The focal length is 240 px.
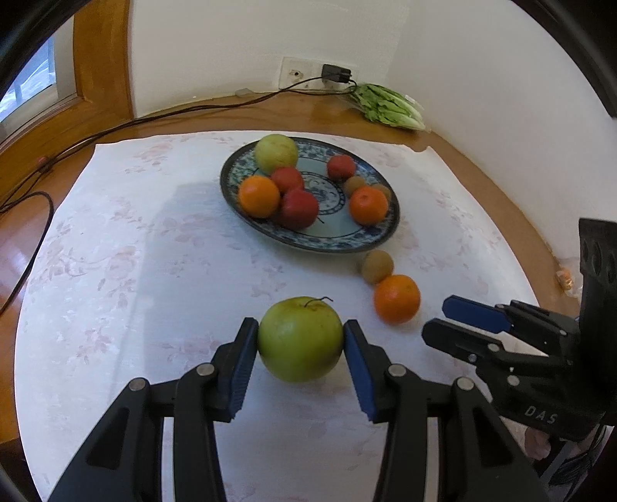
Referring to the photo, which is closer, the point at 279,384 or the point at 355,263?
the point at 279,384

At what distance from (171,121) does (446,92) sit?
73.5 cm

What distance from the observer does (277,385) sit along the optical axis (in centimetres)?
12.8

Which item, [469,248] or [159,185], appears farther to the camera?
[469,248]

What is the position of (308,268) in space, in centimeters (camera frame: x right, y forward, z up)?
(0.6, 17.9, -0.3)

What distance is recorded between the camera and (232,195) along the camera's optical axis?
18.9cm

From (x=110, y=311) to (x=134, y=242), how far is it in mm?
61

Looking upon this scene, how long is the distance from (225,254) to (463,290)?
0.231 meters

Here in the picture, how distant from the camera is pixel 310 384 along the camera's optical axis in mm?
132

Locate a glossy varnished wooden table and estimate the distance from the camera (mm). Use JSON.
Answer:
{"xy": [460, 156], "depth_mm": 506}

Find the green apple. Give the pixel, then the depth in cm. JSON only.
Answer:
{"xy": [300, 340], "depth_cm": 9.8}

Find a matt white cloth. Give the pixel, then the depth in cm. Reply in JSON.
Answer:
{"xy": [127, 277], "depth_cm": 14.2}

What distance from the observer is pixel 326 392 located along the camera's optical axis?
5.13 inches

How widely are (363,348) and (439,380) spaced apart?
0.367 ft

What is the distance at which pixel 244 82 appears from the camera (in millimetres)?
394

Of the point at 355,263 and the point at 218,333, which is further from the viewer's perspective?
the point at 355,263

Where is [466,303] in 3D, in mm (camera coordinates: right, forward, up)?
(124, 144, -29)

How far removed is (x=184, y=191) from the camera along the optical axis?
0.201 metres

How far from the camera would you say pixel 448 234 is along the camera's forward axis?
0.811 feet

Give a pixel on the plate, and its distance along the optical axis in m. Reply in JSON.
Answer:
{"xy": [308, 243], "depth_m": 0.179}

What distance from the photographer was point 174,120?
0.308 metres
